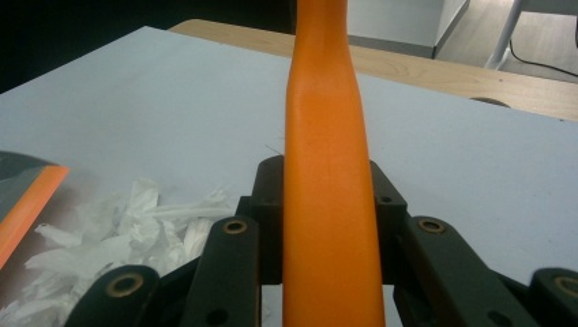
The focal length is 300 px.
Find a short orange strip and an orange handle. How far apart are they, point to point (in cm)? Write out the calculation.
Short orange strip: at (17, 222), depth ≈ 19.5 cm
Orange handle: at (331, 271), depth ≈ 6.5 cm
Gap in the image plane ≈ 19.0 cm
Depth gap = 19.5 − 6.5 = 13.0 cm
Total distance = √(gap in the image plane² + depth gap²) = √(19.0² + 13.0²) = 23.0 cm
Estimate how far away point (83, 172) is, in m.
0.269
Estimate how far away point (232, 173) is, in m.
0.246
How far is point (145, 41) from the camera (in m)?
0.470
